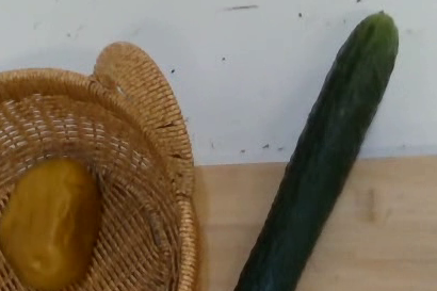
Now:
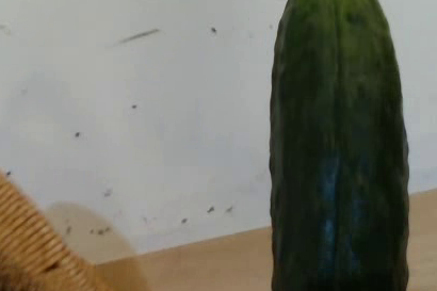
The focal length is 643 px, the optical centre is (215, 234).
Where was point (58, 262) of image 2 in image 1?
[173, 122]
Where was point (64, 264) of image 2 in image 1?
[177, 124]
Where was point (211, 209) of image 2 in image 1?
[266, 146]
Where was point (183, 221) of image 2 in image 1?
[242, 151]
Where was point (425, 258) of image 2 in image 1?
[425, 203]
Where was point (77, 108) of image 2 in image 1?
[176, 51]
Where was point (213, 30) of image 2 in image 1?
[300, 15]
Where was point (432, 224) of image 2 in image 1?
[435, 179]
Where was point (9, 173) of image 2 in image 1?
hidden
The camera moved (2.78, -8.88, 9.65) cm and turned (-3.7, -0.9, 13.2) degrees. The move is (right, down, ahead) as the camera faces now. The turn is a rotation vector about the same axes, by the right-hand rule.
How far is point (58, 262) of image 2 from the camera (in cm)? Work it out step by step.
In image 1: (173, 122)
Lens distortion: small
Corrected for the turn = (173, 122) rotated by (3.7, 0.9, -13.2) degrees = (153, 91)
Parallax in y = 91 - 262 = -171 px
Pixels from centre = 91 - 234 = -143 px
Depth = (focal length * move down - pixels from centre * move ahead) / parallax = (643 * (-8.88) - (-143) * 9.65) / (-171) = (-5709.84 - (-1379.95)) / (-171) = -4329.89 / (-171) = 25.3 cm
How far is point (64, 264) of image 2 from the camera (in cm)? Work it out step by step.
In image 1: (177, 124)
Lens distortion: small
Corrected for the turn = (177, 124) rotated by (3.7, 0.9, -13.2) degrees = (157, 92)
Parallax in y = 92 - 264 = -172 px
Pixels from centre = 92 - 234 = -142 px
Depth = (focal length * move down - pixels from centre * move ahead) / parallax = (643 * (-8.88) - (-142) * 9.65) / (-172) = (-5709.84 - (-1370.3)) / (-172) = -4339.54 / (-172) = 25.2 cm
